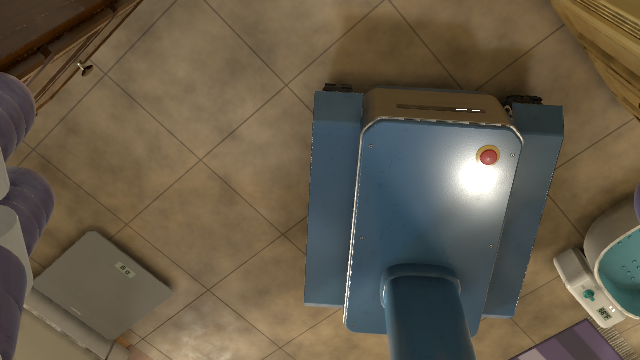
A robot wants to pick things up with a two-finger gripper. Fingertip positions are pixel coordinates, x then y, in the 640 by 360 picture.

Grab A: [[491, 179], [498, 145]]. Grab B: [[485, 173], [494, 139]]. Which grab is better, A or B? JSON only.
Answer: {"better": "B", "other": "slips"}

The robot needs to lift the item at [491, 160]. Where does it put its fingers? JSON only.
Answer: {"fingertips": [[470, 159], [506, 152]]}

